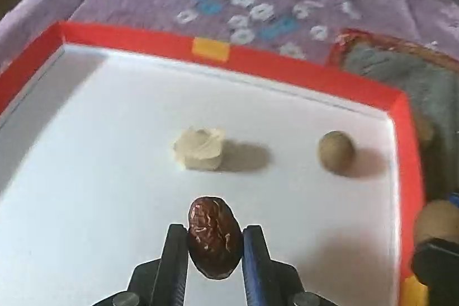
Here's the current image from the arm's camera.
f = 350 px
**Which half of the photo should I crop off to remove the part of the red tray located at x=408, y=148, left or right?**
Right

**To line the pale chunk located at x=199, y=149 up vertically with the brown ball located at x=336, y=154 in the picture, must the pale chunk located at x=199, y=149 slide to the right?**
Yes

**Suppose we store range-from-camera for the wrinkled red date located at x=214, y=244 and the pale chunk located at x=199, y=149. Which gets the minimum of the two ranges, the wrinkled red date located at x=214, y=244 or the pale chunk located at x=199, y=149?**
The wrinkled red date

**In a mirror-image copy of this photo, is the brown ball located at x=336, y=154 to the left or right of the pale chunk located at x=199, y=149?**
Left

